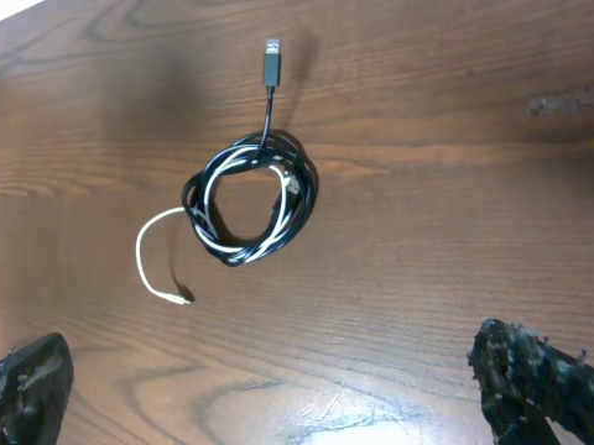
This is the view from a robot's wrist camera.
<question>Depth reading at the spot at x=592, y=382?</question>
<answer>About 72 mm</answer>
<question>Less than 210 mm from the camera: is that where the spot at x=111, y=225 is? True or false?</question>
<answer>False</answer>
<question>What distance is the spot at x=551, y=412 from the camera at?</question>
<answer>About 75 mm</answer>
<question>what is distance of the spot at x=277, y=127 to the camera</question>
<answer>About 391 mm</answer>
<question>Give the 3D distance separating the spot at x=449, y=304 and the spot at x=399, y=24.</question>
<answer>About 242 mm</answer>
